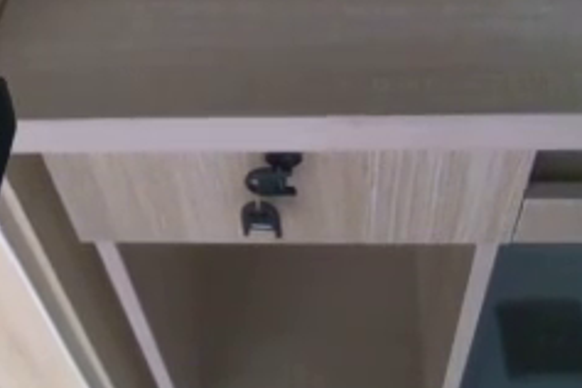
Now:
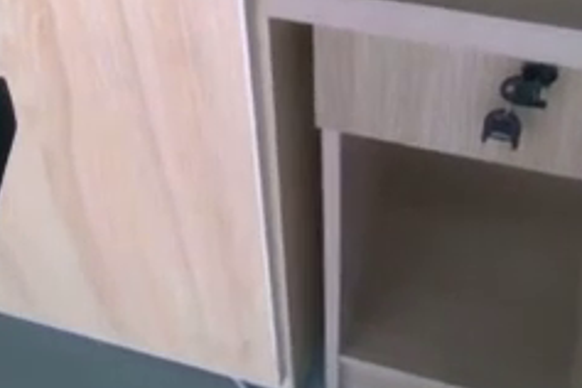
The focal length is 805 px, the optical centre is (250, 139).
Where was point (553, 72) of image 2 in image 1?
[297, 157]
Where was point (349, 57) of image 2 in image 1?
[90, 176]
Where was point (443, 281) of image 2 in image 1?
[285, 327]
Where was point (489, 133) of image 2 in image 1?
[250, 226]
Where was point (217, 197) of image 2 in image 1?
[3, 327]
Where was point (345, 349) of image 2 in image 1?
out of view
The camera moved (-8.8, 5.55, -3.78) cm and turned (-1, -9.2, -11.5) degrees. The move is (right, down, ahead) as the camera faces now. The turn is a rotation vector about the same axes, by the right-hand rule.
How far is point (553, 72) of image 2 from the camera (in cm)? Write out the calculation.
In image 1: (297, 157)
Lens distortion: small
Corrected for the turn = (297, 157) rotated by (1, 9.2, 11.5) degrees = (425, 166)
Parallax in x = 425 − 553 = -128 px
Pixels from centre = 425 − 250 = 175 px
Depth = (focal length × move right − pixels from centre × move ahead) ÷ parallax = (805 × (-8.8) − 175 × (-3.78)) ÷ (-128) = (-7084 − (-661.5)) ÷ (-128) = -6422.5 ÷ (-128) = 50.2 cm
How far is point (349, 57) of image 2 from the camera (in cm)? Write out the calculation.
In image 1: (90, 176)
Lens distortion: small
Corrected for the turn = (90, 176) rotated by (1, 9.2, 11.5) degrees = (218, 142)
Parallax in x = 218 − 349 = -131 px
Pixels from centre = 218 − 250 = -32 px
Depth = (focal length × move right − pixels from centre × move ahead) ÷ parallax = (805 × (-8.8) − (-32) × (-3.78)) ÷ (-131) = (-7084 − 120.96) ÷ (-131) = -7204.96 ÷ (-131) = 55.0 cm
